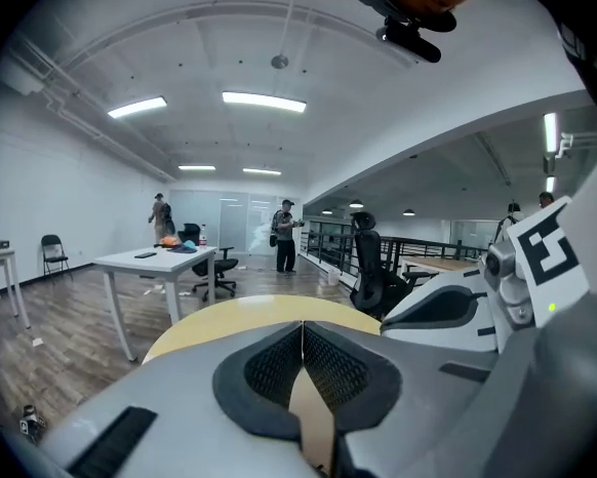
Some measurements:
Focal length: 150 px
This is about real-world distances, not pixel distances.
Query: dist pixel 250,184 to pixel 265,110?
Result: A string stretched from pixel 250,184 to pixel 265,110 would measure 3.03 m.
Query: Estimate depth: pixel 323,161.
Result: Pixel 323,161 is at a depth of 4.41 m.
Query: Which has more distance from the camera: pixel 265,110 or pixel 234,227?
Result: Comparing pixel 265,110 and pixel 234,227, the more distant object is pixel 234,227.
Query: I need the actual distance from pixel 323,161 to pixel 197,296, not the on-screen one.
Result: From pixel 323,161 to pixel 197,296 it is 4.59 m.
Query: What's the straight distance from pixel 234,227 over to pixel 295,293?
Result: The distance from pixel 234,227 to pixel 295,293 is 4.17 m.
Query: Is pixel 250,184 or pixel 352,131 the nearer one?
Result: Between pixel 250,184 and pixel 352,131, the one that comes first in depth is pixel 352,131.
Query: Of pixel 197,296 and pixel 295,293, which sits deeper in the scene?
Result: Comparing pixel 295,293 and pixel 197,296, the more distant object is pixel 295,293.
